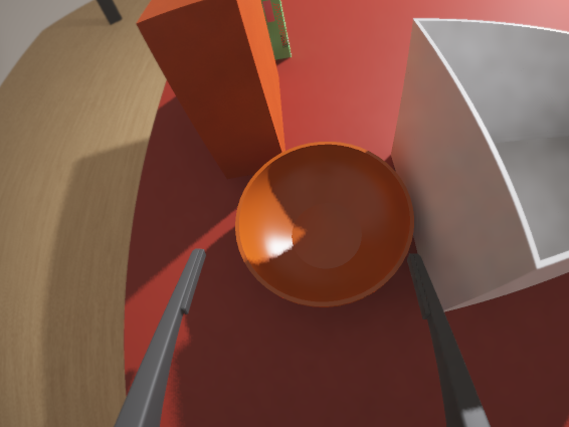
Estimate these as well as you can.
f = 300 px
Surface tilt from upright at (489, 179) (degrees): 0
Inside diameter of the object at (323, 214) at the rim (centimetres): 9.2
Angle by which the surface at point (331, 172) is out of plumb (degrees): 45
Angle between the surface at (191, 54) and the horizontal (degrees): 90
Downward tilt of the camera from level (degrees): 63
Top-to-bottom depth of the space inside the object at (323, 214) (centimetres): 3.1
